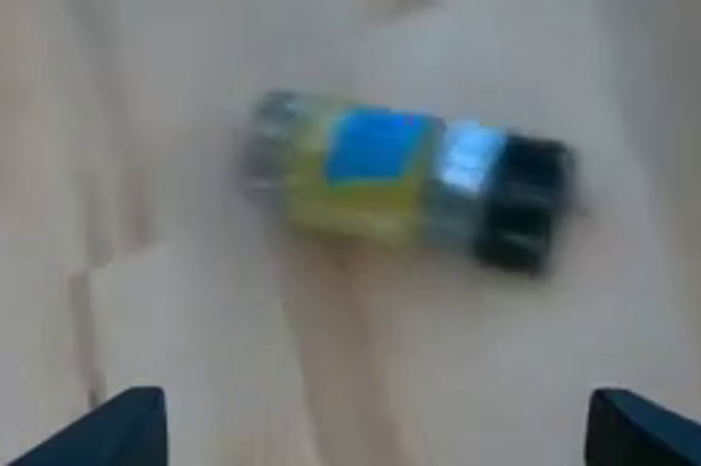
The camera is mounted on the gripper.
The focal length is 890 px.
The width across the black lid works out to 1 in.
